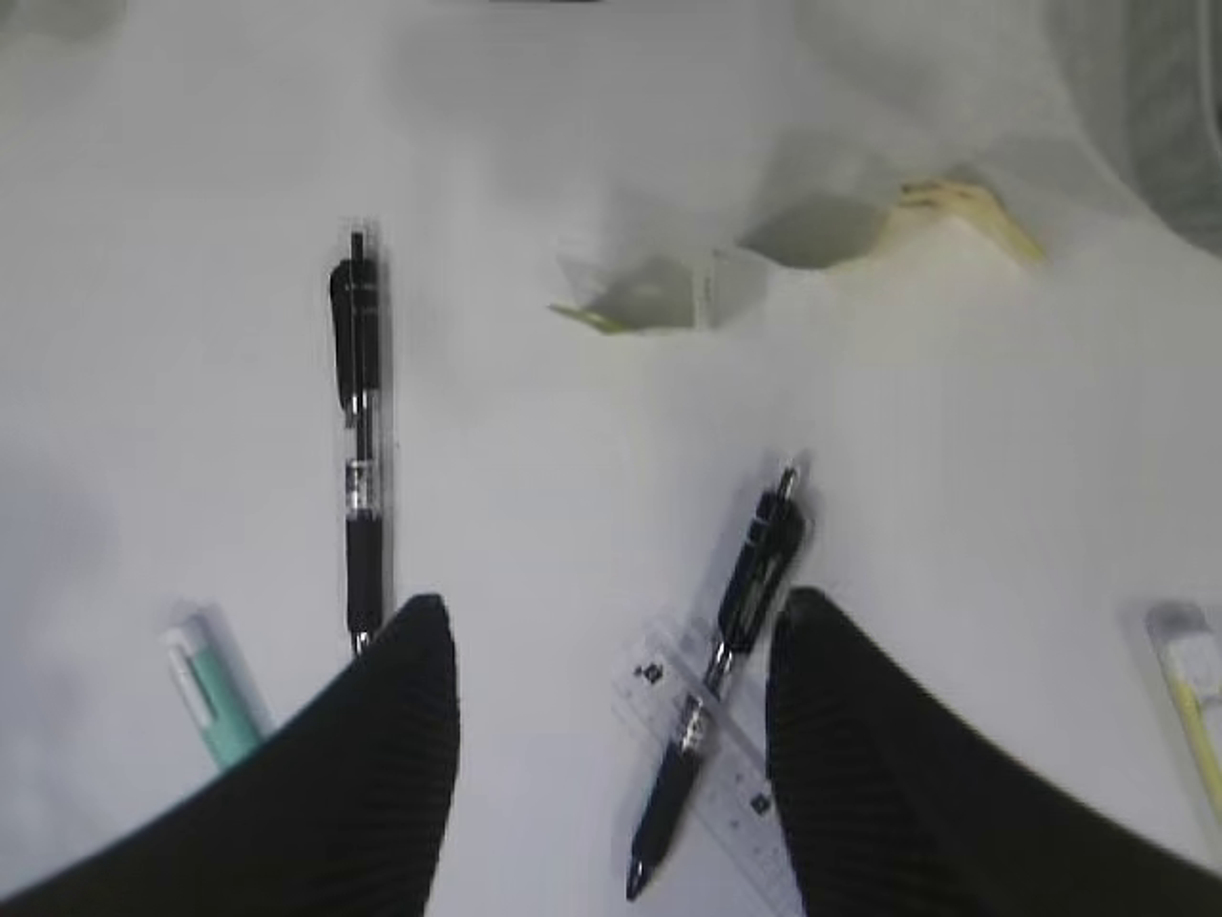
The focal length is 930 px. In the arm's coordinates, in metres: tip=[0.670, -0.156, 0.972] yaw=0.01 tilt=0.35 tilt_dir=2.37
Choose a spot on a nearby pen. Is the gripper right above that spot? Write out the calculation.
Nearby pen: at (728, 667)
Spot straight below the gripper: (738, 405)
Offset right in the image ≈ 0.000 m
Offset up in the image ≈ -0.081 m
Image right, in the arm's axes = (cos(yaw), sin(yaw)) = (cos(0.01), sin(0.01)) = (1.000, 0.010)
Image up, in the arm's axes = (-sin(yaw), cos(yaw)) = (-0.010, 1.000)
Move = offset right × image right + offset up × image up = 0.000 × (1.000, 0.010) + (-0.081) × (-0.010, 1.000) = (0.001, -0.081) m
New position = tip + move = (0.670, -0.156) + (0.001, -0.081) = (0.671, -0.237) m
Length of the move = √(0.001² + (-0.081)²) = 0.081 m
Lined up (within 0.02 m)? 0.081 ≥ 0.02, so no
